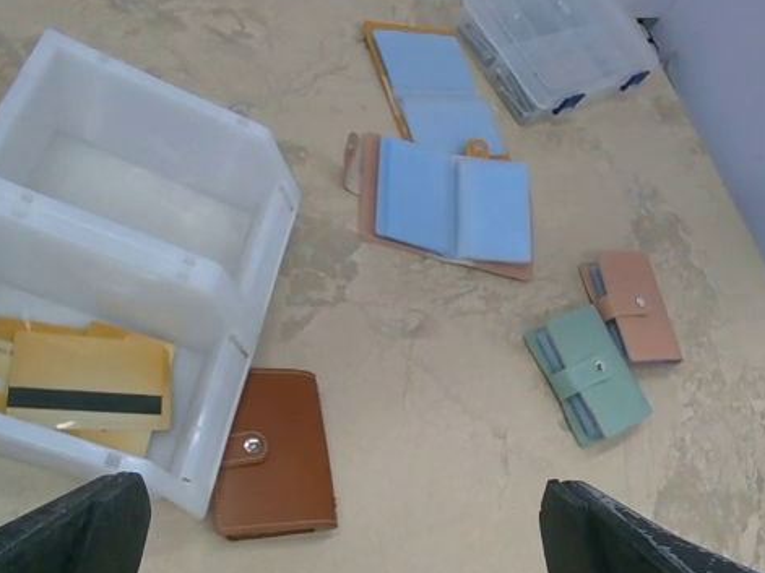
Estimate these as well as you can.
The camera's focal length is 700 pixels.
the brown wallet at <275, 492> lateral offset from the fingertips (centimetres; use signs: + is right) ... -6
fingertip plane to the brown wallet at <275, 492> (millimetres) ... 154
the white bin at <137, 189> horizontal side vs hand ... left
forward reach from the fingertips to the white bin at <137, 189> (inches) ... 13
